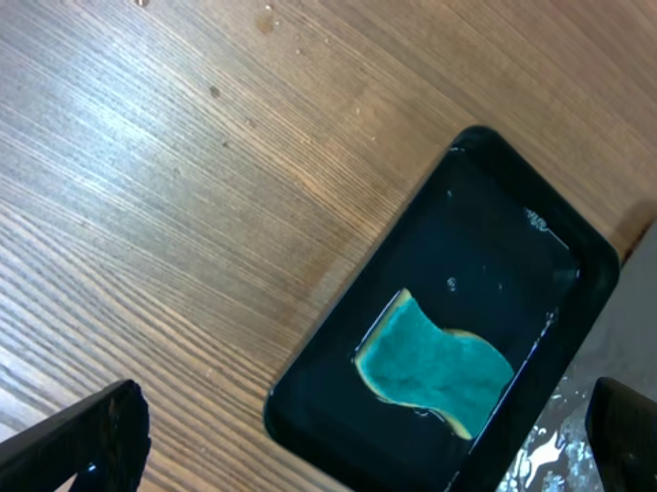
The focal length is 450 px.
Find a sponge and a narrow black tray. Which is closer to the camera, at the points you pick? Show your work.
Sponge: pixel (435, 369), depth ≈ 32.0 cm
Narrow black tray: pixel (505, 265), depth ≈ 37.6 cm
Depths: 32.0 < 37.6
Answer: sponge
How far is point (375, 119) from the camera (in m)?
0.35
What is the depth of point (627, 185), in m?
0.42
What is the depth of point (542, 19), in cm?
39.6
